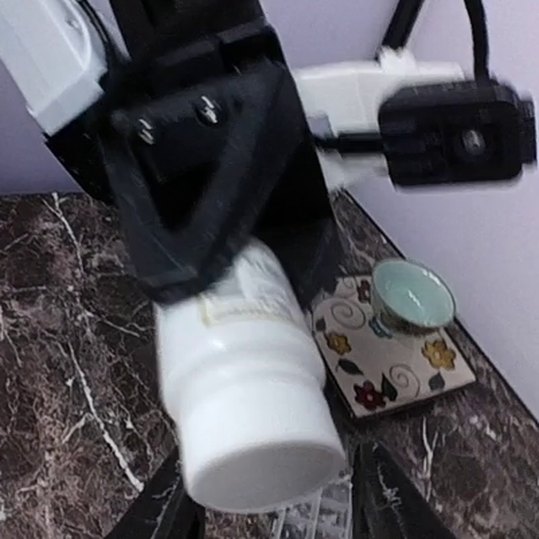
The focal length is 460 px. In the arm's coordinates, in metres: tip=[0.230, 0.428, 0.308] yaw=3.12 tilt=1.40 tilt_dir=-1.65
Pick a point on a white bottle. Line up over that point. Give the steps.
White bottle: pixel (241, 366)
Spot straight below the gripper: (279, 463)
Offset right in the image ≈ -0.017 m
Offset up in the image ≈ 0.003 m
Image right, in the arm's axes = (cos(yaw), sin(yaw)) = (cos(3.12), sin(3.12)) = (-1.000, 0.022)
Image up, in the arm's axes = (-sin(yaw), cos(yaw)) = (-0.022, -1.000)
Move = offset right * image right + offset up * image up = -0.017 * (-1.000, 0.022) + 0.003 * (-0.022, -1.000) = (0.017, -0.003) m
New position = tip + move = (0.230, 0.428) + (0.017, -0.003) = (0.247, 0.425) m
Distance to move = sqrt(0.017^2 + (-0.003)^2) = 0.017 m
Lined up to begin with (within 0.02 m)? 0.017 < 0.02, so yes
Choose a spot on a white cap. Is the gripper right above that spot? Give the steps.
White cap: pixel (261, 446)
Spot straight below the gripper: (279, 463)
Offset right in the image ≈ -0.013 m
Offset up in the image ≈ -0.012 m (measured in the arm's xy plane; from this camera angle, the point appears above the landing spot)
Image right, in the arm's axes = (cos(yaw), sin(yaw)) = (cos(3.12), sin(3.12)) = (-1.000, 0.022)
Image up, in the arm's axes = (-sin(yaw), cos(yaw)) = (-0.022, -1.000)
Move = offset right * image right + offset up * image up = -0.013 * (-1.000, 0.022) + (-0.012) * (-0.022, -1.000) = (0.013, 0.012) m
New position = tip + move = (0.230, 0.428) + (0.013, 0.012) = (0.243, 0.440) m
Distance to move = sqrt(0.013^2 + 0.012^2) = 0.018 m
Lined up (within 0.02 m)? 0.018 < 0.02, so yes
